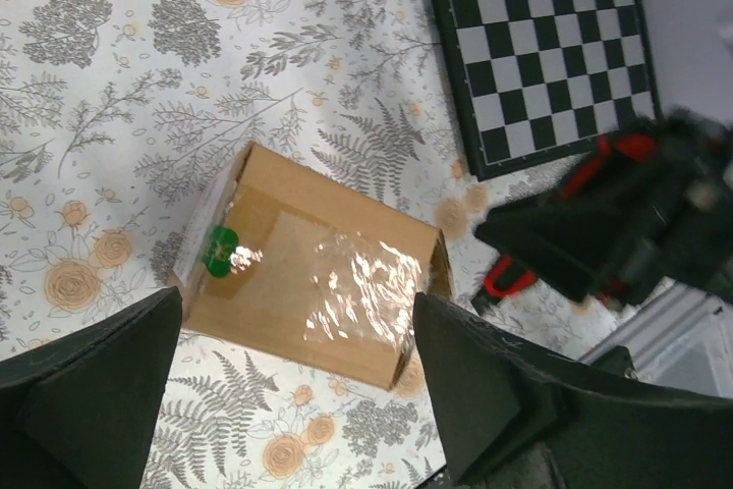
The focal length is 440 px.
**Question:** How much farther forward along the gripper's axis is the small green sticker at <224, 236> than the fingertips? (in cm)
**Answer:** Roughly 5.2 cm

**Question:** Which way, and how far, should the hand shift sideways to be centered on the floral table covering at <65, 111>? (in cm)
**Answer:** Left 18.3 cm

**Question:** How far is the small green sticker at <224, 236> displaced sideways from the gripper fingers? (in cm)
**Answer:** Left 3.4 cm

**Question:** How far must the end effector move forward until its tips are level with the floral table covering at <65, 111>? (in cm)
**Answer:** Roughly 21.7 cm

